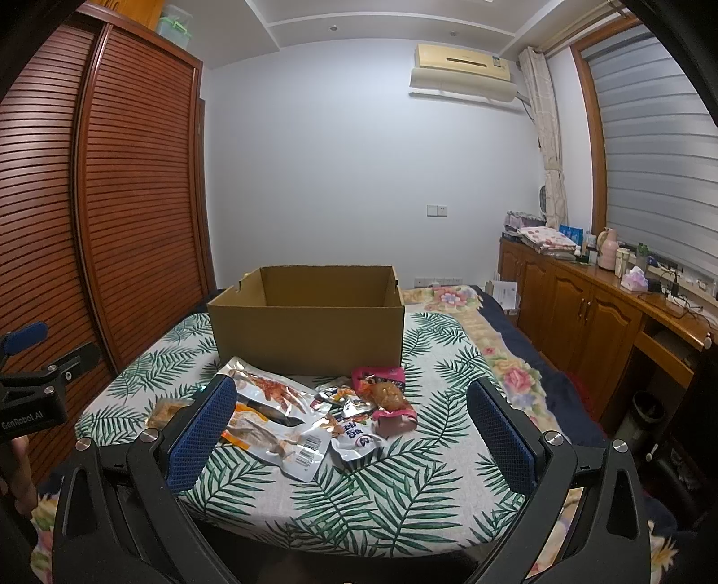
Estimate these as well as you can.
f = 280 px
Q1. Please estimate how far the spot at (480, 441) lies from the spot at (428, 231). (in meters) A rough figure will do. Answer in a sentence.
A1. Between the spot at (480, 441) and the spot at (428, 231), the distance is 2.08 meters.

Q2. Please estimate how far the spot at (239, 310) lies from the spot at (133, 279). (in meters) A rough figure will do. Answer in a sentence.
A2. Between the spot at (239, 310) and the spot at (133, 279), the distance is 0.78 meters.

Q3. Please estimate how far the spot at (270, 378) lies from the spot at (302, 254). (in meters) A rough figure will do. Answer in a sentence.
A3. Between the spot at (270, 378) and the spot at (302, 254), the distance is 1.99 meters.

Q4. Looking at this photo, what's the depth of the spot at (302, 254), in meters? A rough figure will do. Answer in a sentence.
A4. The z-distance from the camera to the spot at (302, 254) is 2.30 meters.

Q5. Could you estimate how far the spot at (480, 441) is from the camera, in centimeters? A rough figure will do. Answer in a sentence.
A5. In camera coordinates, the spot at (480, 441) has a depth of 28 centimeters.

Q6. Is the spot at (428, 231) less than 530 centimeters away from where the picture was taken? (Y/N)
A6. Y.

